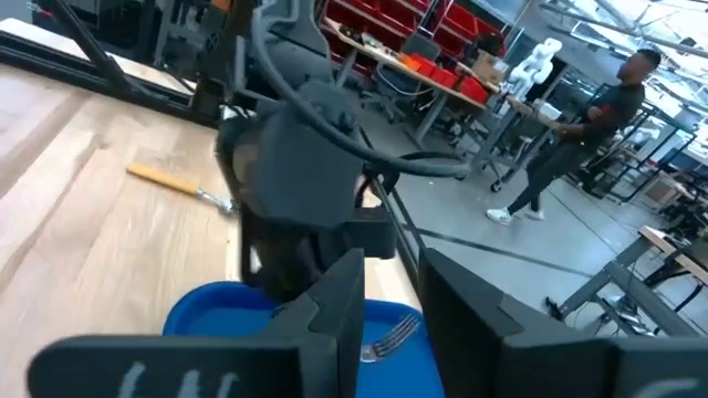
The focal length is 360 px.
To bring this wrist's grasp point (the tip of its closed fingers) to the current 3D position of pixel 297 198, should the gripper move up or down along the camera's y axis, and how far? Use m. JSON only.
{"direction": "up", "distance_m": 0.020}

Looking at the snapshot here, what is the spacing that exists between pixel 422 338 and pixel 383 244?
270 millimetres

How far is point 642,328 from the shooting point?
7.519 ft

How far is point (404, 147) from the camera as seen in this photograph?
3792 millimetres

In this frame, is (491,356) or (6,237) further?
(6,237)

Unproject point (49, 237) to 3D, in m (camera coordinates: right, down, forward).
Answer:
(-0.314, 0.037, 0.362)

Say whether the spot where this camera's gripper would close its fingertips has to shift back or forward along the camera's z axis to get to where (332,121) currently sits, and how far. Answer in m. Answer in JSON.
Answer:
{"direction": "forward", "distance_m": 0.085}

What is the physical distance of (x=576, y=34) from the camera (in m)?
4.94

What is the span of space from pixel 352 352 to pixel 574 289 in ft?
11.44

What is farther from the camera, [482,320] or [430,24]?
[430,24]

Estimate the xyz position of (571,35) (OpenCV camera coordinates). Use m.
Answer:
(2.989, -2.282, 4.895)

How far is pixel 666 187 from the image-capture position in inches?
188.85

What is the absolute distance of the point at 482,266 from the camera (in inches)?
100.28

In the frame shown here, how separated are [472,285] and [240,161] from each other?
16.3cm

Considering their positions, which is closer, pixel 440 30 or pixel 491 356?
pixel 491 356

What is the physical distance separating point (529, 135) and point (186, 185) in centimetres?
402.7

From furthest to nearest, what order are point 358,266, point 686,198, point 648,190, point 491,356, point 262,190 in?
1. point 648,190
2. point 686,198
3. point 262,190
4. point 358,266
5. point 491,356

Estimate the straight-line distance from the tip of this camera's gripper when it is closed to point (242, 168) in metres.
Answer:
0.12

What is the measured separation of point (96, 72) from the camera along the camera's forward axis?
601 mm

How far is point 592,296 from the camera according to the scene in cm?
242.2

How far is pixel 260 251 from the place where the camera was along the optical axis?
261 millimetres

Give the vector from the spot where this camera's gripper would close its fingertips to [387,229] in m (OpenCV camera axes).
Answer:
(0.016, 0.005, 0.182)

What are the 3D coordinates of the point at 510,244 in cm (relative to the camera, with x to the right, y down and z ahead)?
(133.8, 38.3, 307.4)

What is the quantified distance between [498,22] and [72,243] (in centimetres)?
543.6

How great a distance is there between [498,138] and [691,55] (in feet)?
10.21

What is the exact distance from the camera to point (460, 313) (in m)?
0.07

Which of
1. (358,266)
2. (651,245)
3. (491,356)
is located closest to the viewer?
(491,356)
